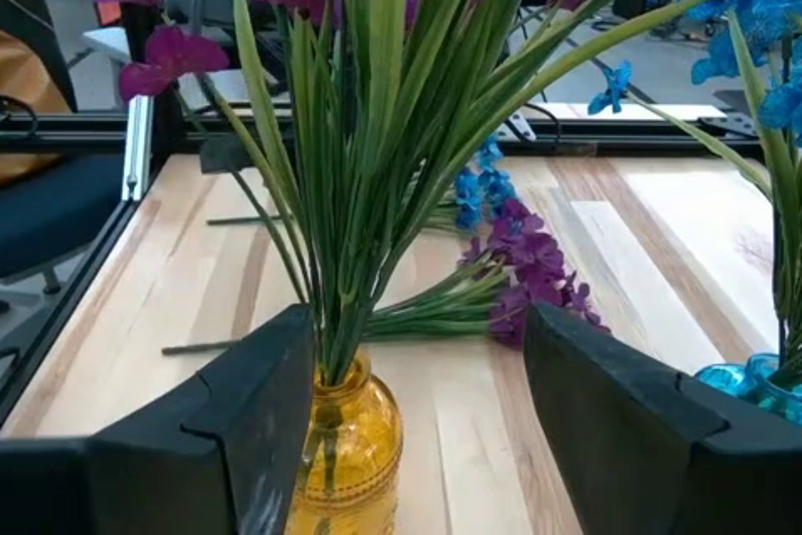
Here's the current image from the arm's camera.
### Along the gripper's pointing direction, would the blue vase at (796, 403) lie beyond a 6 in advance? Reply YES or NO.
NO

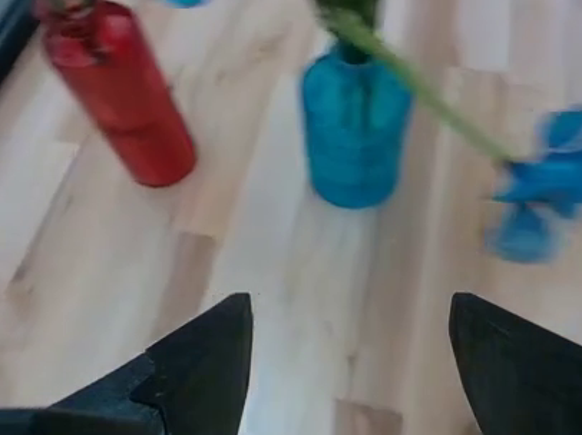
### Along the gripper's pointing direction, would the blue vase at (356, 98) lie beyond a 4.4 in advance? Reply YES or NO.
YES

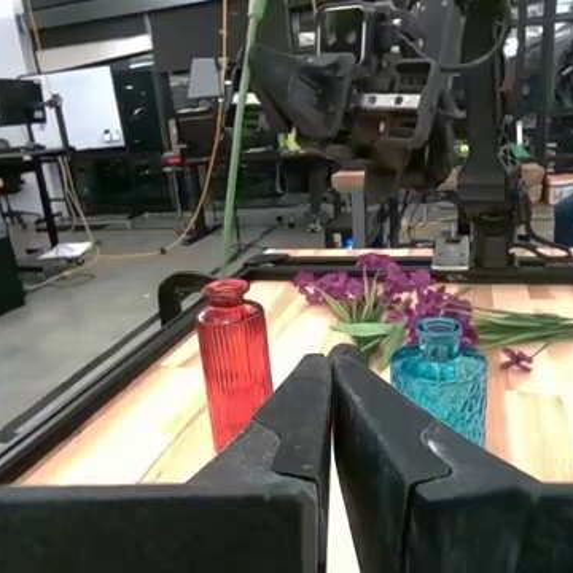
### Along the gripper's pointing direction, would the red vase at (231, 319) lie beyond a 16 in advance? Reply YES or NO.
NO

